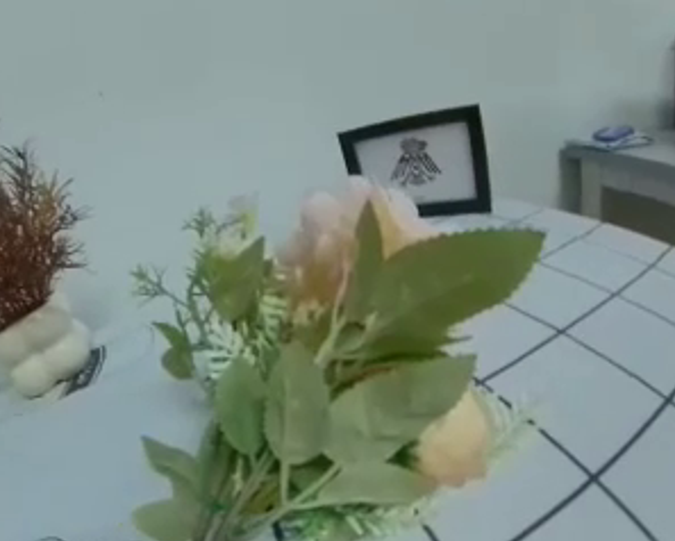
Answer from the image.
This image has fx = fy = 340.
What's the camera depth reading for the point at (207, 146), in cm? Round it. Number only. 47
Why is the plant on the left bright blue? The plant on the left isn't blue; it is reddish-brown.
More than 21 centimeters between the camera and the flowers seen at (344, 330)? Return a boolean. False
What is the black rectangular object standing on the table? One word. Frame
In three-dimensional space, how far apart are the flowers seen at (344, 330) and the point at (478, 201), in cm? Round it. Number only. 34
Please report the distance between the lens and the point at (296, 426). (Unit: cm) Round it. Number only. 10
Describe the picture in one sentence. A bouquet of pale pink and peach flowers with green leaves is in front of a black-framed picture on a white table with a dark grid pattern, with a reddish-brown plant in a white pot to the left.
